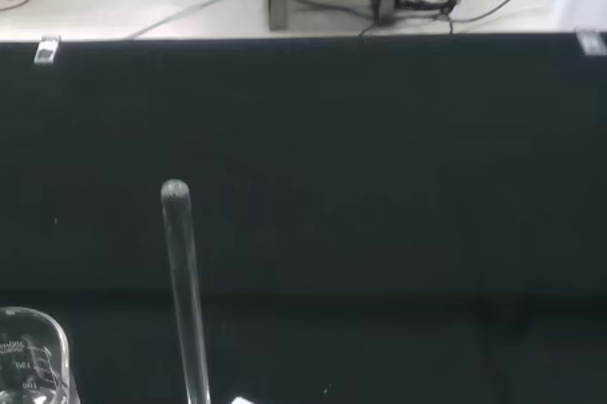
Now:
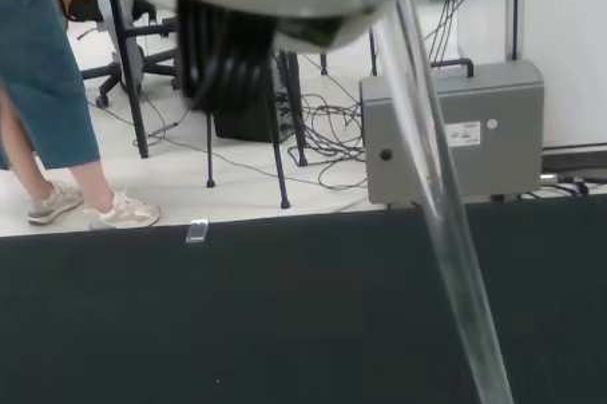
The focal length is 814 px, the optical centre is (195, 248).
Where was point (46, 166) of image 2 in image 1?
out of view
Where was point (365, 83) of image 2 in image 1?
out of view
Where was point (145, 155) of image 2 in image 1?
out of view
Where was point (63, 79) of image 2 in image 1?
out of view
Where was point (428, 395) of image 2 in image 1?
[249, 242]
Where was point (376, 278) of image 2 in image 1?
[219, 117]
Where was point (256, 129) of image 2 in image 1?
out of view
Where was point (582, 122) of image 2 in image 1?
out of view
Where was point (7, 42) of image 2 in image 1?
out of view
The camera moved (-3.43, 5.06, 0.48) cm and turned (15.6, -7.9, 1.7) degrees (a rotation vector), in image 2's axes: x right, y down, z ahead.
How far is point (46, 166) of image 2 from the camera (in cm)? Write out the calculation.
Same point in image 1: out of view, so can't triangulate
Estimated depth ≈ 246.2 cm
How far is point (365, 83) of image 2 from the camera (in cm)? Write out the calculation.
Same point in image 1: out of view, so can't triangulate
Estimated depth ≈ 229.7 cm
